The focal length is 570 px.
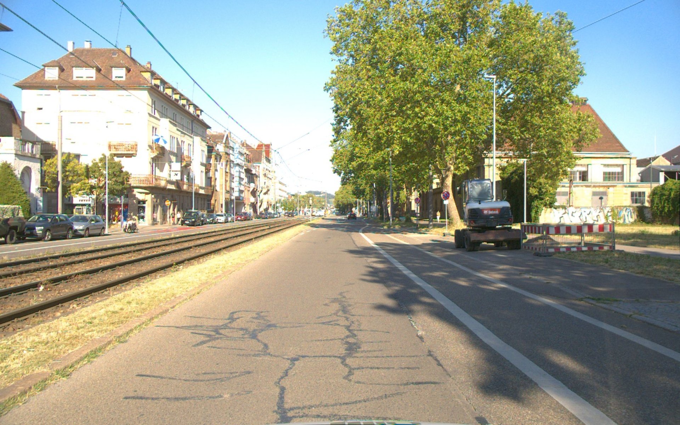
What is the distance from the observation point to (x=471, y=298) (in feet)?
35.0

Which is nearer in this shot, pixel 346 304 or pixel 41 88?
pixel 346 304

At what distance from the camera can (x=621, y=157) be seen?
7081 cm

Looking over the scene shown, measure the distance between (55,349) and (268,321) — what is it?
2.88 metres

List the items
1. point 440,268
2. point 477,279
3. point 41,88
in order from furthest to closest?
point 41,88 → point 440,268 → point 477,279

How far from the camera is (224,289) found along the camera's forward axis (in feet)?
36.1

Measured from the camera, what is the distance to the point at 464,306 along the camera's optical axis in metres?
9.67

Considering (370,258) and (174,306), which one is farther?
(370,258)

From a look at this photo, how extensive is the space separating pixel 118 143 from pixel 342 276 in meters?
59.9

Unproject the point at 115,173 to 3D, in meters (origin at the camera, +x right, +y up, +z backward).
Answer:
(-23.98, 3.54, -59.72)

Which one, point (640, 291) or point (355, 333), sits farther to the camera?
point (640, 291)

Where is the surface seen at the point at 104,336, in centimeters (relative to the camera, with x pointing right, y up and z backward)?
(-280, -141, -666)

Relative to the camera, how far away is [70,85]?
218 feet

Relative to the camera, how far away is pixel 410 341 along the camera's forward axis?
6.98m

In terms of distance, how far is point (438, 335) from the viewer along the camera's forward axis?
287 inches

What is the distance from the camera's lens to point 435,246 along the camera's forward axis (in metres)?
27.2

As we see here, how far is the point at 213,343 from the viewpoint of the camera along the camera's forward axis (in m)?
6.63

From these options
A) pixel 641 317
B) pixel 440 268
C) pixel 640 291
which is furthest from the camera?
pixel 440 268

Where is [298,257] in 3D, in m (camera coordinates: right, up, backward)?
(-1.60, -1.55, -19.25)

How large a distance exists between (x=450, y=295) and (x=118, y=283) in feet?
22.7

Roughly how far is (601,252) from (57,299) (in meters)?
16.8

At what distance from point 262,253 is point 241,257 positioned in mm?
1796

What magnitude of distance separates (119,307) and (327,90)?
111ft
